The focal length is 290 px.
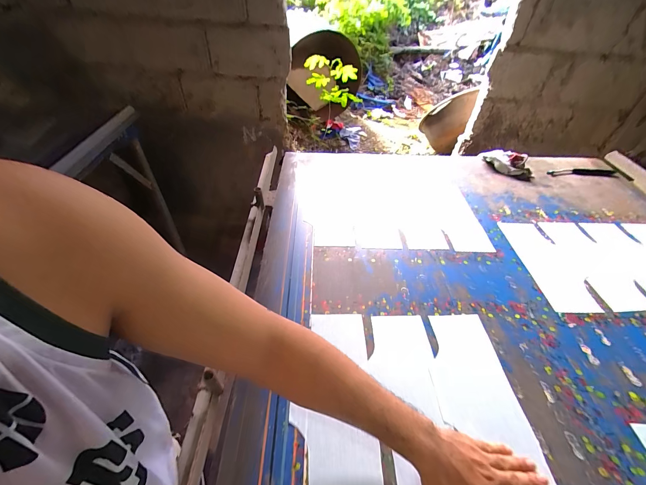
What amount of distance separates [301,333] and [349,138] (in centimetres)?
197.1

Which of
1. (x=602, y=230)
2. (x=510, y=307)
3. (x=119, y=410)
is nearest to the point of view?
(x=119, y=410)

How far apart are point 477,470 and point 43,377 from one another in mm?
471

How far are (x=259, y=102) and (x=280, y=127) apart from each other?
17.0 centimetres

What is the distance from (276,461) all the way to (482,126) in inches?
73.45

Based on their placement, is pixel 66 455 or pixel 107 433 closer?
pixel 66 455

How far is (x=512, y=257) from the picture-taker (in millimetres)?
721

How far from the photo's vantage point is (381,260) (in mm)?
688

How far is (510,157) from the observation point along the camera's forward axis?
3.436 feet

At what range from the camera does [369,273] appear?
0.661 metres

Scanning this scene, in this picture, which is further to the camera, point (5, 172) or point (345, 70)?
point (345, 70)

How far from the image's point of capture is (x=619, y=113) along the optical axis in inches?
61.73

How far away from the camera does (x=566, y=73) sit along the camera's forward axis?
1465mm

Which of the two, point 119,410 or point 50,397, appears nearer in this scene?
point 50,397

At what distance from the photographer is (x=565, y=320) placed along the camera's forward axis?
1.953 feet

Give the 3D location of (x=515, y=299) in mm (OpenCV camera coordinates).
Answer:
(420, 124, 623)

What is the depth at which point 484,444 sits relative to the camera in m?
0.413

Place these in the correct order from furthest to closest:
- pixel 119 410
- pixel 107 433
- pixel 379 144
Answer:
pixel 379 144
pixel 119 410
pixel 107 433

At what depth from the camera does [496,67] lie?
4.885 ft

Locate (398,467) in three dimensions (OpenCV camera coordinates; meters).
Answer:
(0.106, 0.317, 0.401)

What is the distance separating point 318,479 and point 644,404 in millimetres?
560

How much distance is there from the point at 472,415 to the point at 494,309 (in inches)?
9.36

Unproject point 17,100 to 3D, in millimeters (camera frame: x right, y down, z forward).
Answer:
(-1478, -685, 1382)
